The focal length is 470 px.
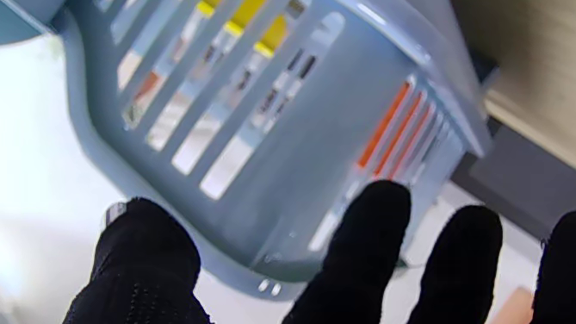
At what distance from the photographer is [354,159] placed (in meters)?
0.229

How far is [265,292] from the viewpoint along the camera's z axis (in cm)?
21.3

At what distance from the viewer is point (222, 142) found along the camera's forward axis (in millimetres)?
222

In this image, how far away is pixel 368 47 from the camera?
0.214 meters

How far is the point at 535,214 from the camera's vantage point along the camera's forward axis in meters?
0.537

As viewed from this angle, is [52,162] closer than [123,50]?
No

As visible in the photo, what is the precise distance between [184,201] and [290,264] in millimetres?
56

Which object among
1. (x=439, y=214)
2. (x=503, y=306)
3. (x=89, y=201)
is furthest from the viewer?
(x=89, y=201)

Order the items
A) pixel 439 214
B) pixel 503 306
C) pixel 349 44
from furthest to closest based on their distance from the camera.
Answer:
pixel 439 214 > pixel 503 306 > pixel 349 44

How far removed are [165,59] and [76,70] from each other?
4.6 cm

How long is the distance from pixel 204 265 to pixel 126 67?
4.48 inches

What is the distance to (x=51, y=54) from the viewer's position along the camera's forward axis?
0.939 metres

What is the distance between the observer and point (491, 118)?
1.927 ft

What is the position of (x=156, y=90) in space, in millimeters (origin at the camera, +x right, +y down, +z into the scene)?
(-63, -34, 251)

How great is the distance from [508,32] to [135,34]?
222 millimetres

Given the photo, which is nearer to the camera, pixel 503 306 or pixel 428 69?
pixel 428 69

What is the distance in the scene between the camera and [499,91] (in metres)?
0.435

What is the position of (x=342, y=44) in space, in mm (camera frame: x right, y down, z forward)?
(25, -51, 214)

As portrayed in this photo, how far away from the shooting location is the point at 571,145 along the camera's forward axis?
0.415 metres

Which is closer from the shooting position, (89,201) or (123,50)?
(123,50)

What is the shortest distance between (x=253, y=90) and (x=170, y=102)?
46 millimetres

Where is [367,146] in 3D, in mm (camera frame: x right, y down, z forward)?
(40, -8, 232)

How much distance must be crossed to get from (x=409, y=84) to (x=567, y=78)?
140 mm
